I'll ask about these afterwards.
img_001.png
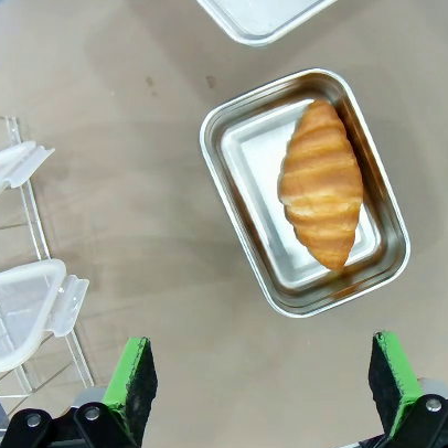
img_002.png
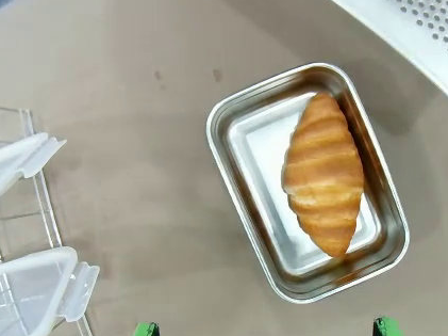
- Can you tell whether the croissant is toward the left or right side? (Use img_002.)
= right
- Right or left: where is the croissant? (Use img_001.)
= right
